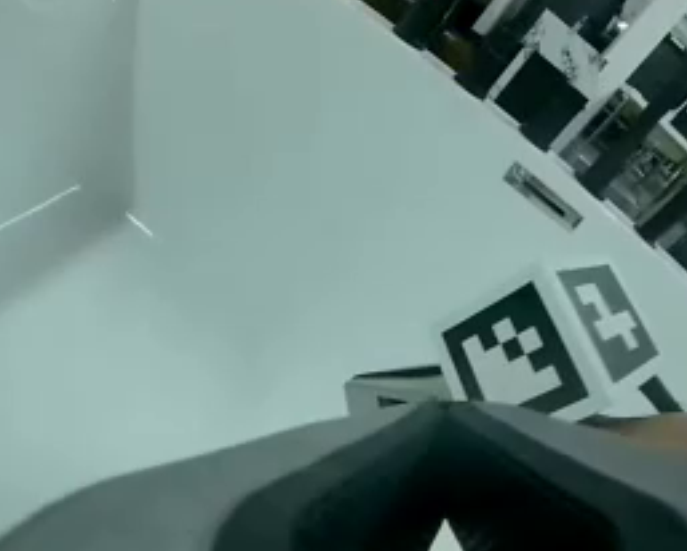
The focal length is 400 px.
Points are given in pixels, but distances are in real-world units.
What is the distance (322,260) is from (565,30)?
2.026 m

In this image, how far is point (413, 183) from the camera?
1.573ft

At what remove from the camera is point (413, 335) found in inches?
22.95

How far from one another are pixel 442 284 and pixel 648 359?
1.250 feet

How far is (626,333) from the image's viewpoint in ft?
0.496

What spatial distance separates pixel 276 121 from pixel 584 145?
2608 millimetres

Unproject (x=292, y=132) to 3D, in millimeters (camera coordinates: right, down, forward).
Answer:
(-70, -181, 508)

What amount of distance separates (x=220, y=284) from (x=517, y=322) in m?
0.582

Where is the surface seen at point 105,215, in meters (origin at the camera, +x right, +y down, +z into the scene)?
(-0.381, -0.084, 0.628)

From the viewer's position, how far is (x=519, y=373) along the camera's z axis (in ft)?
0.493

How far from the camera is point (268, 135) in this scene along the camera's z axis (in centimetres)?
52.2

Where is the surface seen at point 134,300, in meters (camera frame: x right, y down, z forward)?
(-0.331, 0.046, 0.646)

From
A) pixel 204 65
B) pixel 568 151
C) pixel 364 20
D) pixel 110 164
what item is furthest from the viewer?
pixel 568 151

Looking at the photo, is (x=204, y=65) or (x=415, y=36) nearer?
(x=415, y=36)

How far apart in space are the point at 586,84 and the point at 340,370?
2.072 metres

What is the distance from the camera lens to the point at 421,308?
0.558 metres

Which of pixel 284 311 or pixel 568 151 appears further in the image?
pixel 568 151

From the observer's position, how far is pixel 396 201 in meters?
0.498

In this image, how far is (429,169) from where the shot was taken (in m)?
0.464

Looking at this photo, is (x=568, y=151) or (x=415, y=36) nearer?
(x=415, y=36)

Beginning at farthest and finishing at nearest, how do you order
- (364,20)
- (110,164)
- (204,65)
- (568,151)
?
(568,151) > (110,164) > (204,65) > (364,20)

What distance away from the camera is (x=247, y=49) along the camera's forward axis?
47.9 centimetres

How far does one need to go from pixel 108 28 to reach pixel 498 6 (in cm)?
278.9
